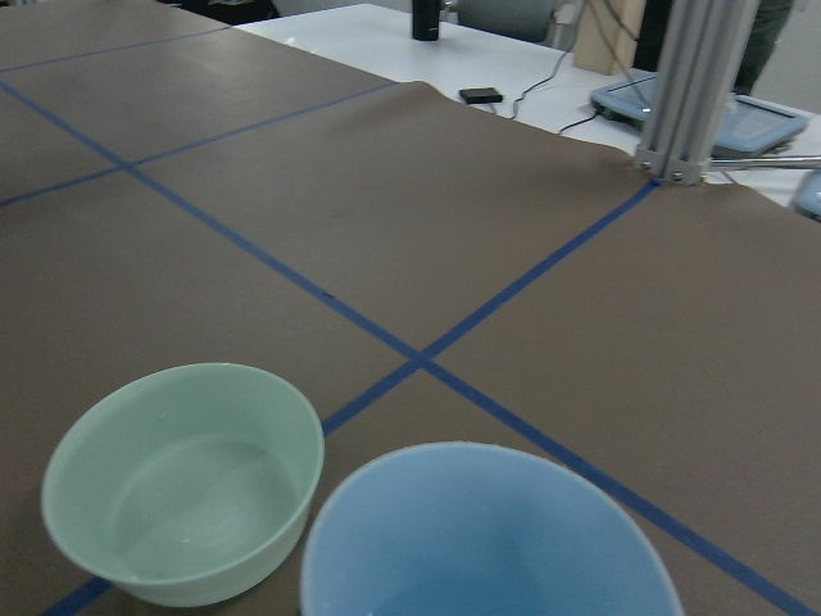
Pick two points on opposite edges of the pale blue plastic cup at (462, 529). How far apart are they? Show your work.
Physical span ≈ 11.1 cm
Endpoints: (312, 529), (639, 529)
Span in the image = 639 − 312 = 327 px
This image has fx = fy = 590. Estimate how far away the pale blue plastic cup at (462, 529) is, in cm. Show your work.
Depth = focal length × physical span / span in the image = 590 × 11.1 / 327 = 20.0 cm
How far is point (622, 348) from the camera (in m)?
0.40
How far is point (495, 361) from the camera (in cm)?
39.0
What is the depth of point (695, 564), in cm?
28.3
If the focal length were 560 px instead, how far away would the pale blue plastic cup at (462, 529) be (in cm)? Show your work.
Depth = focal length × physical span / span in the image = 560 × 11.1 / 327 = 19.0 cm
